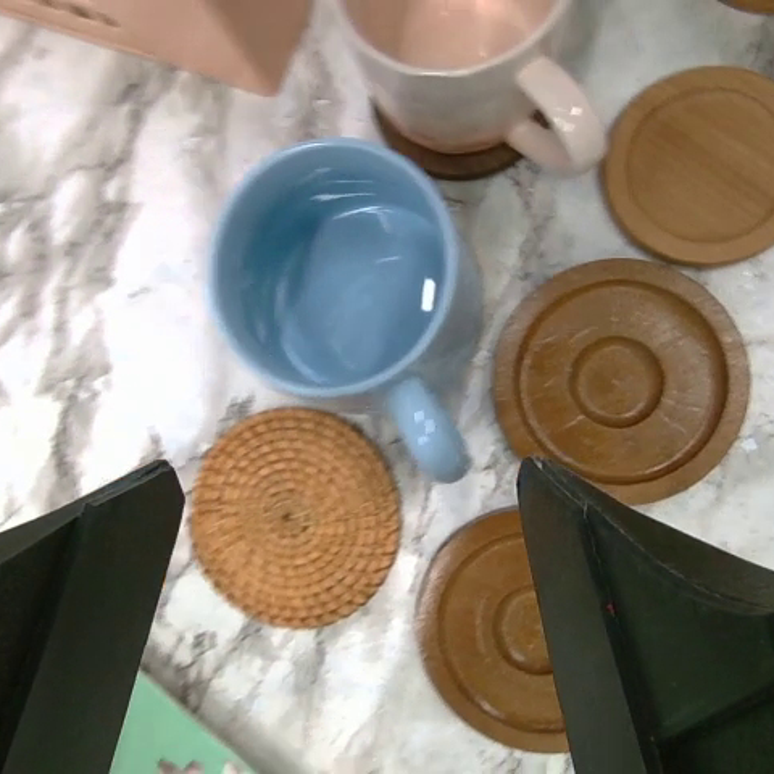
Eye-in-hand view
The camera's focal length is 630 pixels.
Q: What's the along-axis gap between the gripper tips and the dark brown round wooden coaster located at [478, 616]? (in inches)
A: The dark brown round wooden coaster located at [478, 616]: 1.0 in.
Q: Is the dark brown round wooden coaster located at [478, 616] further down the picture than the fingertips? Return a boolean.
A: True.
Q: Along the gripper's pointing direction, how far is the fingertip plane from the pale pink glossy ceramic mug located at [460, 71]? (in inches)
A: About 5.4 in.
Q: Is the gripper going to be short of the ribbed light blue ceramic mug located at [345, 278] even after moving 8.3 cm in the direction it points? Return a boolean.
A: True
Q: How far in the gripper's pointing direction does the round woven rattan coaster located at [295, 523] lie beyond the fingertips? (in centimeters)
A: 6.9 cm from the fingertips.
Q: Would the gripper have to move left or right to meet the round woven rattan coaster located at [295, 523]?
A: Left for the round woven rattan coaster located at [295, 523].
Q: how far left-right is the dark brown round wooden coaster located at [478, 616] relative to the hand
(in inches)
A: 2.1 in right to line up with the dark brown round wooden coaster located at [478, 616].
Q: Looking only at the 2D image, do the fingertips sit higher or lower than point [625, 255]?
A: In the 2D image, the fingertips appear lower than point [625, 255].
